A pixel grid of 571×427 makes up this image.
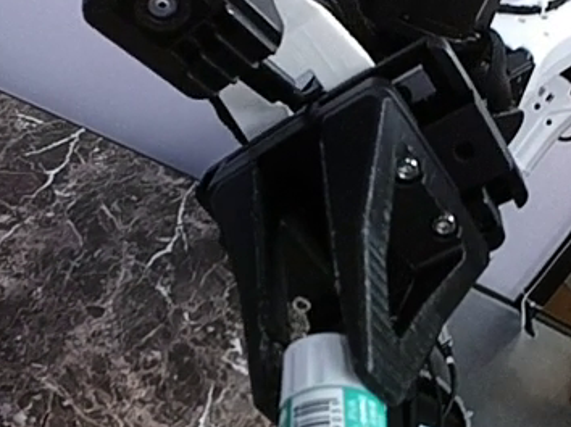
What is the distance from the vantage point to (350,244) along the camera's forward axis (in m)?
0.125

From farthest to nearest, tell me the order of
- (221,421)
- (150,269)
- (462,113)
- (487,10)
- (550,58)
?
1. (150,269)
2. (221,421)
3. (550,58)
4. (487,10)
5. (462,113)

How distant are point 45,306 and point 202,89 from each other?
1.188 ft

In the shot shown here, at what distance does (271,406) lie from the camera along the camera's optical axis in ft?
0.406

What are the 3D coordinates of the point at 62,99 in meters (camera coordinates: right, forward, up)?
(-0.341, 0.793, 0.180)

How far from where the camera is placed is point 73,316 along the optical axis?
0.454 meters

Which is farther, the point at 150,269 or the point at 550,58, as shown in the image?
the point at 150,269

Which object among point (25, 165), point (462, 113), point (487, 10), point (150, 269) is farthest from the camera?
point (25, 165)

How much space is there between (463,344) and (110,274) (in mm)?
434

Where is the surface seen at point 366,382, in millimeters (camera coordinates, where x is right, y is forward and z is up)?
(17, 110, -35)

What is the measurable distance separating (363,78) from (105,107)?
687 millimetres

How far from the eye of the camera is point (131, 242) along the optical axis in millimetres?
567

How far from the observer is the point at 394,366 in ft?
0.383

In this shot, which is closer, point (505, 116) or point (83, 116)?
point (505, 116)

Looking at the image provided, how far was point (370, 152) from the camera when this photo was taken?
0.138 meters

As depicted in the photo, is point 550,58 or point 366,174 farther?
point 550,58

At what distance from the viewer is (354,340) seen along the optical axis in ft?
0.371

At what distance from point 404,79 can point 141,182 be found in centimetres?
54.8

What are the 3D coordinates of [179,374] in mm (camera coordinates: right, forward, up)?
(-91, 451, -135)

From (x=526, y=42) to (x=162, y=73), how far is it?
246 mm

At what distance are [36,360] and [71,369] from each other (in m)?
0.030

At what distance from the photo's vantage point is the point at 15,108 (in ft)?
2.262

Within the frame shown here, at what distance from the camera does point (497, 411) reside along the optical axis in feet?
1.888
